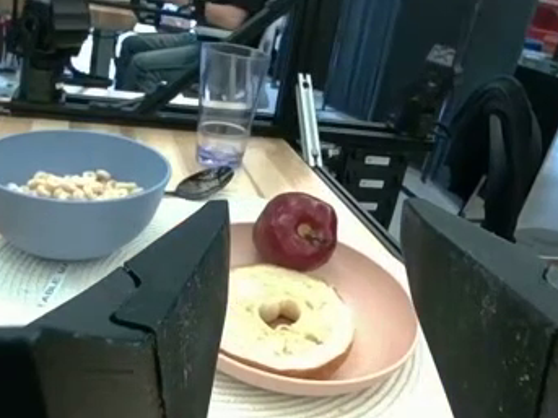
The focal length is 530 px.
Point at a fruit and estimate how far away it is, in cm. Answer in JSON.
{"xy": [293, 230], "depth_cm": 41.2}
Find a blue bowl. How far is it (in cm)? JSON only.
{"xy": [59, 230], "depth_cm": 37.8}
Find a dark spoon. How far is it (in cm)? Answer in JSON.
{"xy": [204, 182], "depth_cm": 60.3}
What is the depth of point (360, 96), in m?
3.736
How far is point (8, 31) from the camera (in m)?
0.706
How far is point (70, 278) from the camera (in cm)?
39.0
